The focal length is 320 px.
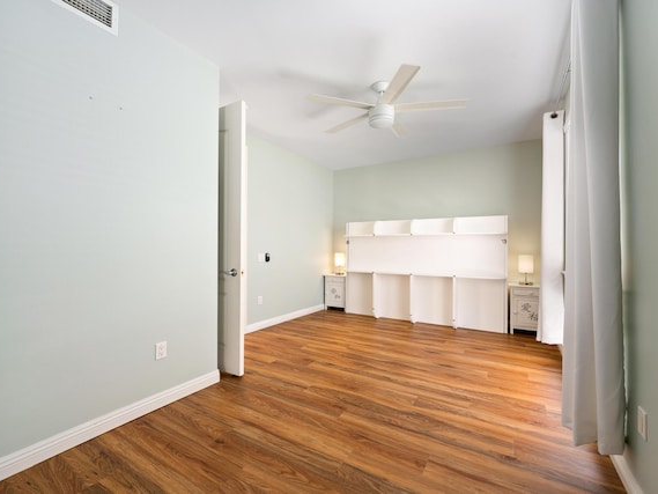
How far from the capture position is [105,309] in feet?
6.12

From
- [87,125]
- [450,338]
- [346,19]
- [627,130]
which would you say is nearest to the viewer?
[627,130]

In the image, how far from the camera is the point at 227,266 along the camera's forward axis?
2733mm

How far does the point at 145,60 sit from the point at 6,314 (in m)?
1.72

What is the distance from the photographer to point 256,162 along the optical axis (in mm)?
4349

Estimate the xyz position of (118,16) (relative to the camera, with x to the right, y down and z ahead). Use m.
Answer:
(-1.32, -1.44, 1.95)

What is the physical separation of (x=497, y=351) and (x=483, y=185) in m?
2.50

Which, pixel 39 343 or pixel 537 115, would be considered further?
pixel 537 115

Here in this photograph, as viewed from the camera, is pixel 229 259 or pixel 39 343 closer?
pixel 39 343

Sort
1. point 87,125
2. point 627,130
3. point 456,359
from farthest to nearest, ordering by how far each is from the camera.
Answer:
point 456,359 → point 87,125 → point 627,130

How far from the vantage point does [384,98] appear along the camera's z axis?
2683mm

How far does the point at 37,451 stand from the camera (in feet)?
5.11

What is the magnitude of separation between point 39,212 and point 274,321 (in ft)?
10.9

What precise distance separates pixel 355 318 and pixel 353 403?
2.80 metres

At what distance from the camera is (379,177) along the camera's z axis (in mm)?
5650

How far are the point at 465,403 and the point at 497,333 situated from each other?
2357mm

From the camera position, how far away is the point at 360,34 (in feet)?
7.43

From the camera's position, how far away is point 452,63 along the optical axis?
2615 millimetres

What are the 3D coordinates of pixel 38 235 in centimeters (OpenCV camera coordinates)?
(-149, -6, 159)

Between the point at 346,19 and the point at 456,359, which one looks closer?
the point at 346,19

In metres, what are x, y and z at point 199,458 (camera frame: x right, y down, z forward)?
(-0.67, 1.09, 1.62)

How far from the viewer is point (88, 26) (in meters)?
1.80

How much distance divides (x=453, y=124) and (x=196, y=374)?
3.82 m
